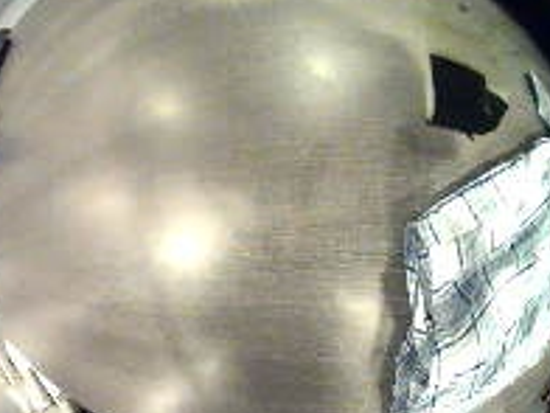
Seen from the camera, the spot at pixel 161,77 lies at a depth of 14.2 centimeters.
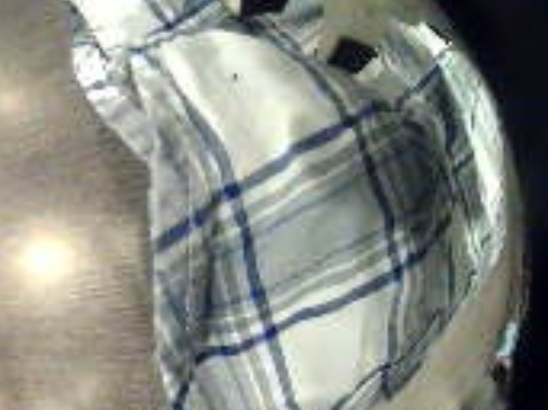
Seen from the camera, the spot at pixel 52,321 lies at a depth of 5.9 centimeters.
